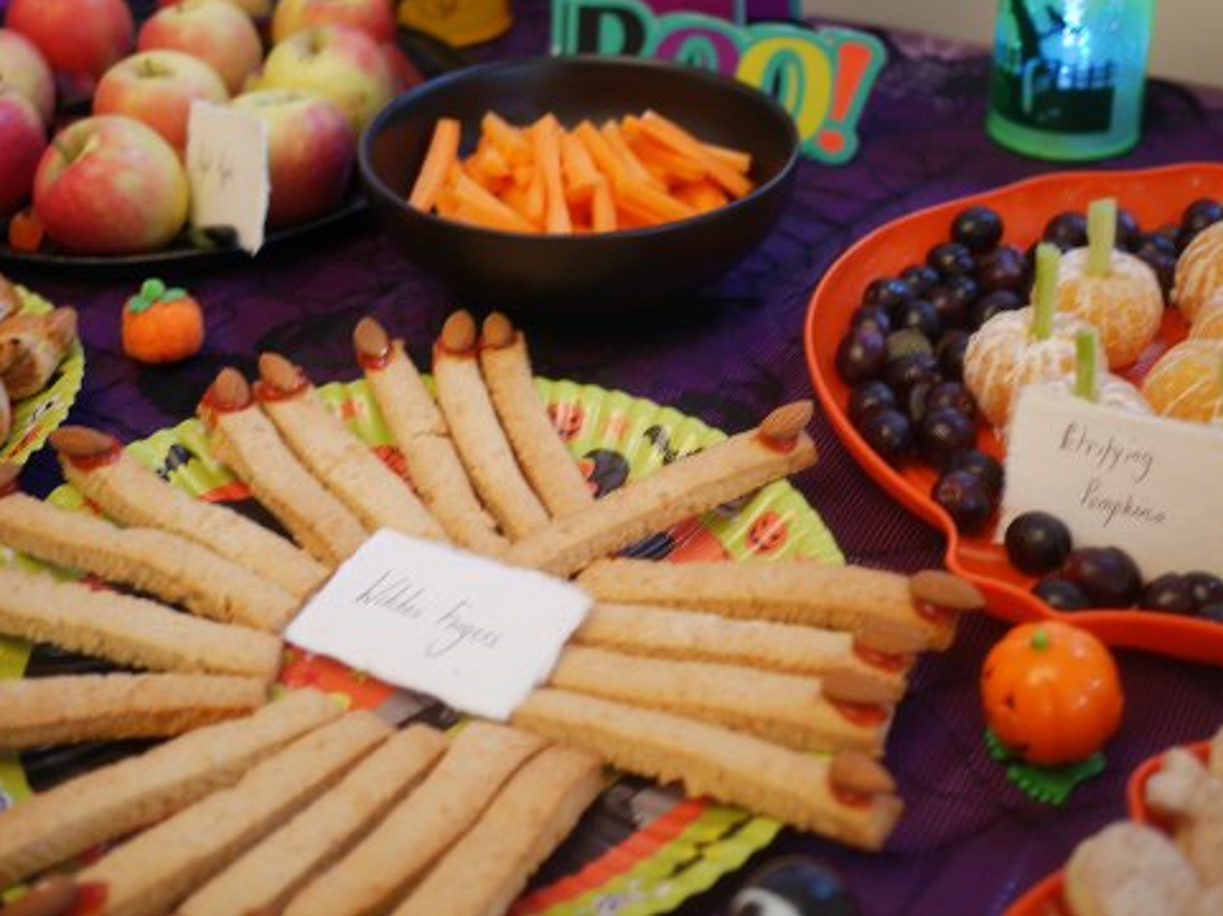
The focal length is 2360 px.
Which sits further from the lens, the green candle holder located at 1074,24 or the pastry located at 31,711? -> green candle holder
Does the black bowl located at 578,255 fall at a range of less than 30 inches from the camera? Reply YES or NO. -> NO
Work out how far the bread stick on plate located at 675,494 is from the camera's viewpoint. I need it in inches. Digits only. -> 35.5
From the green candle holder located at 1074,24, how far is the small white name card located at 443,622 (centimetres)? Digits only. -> 47.2
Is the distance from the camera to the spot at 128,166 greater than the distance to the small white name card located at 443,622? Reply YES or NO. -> YES
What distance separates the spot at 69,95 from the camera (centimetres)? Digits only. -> 126.0
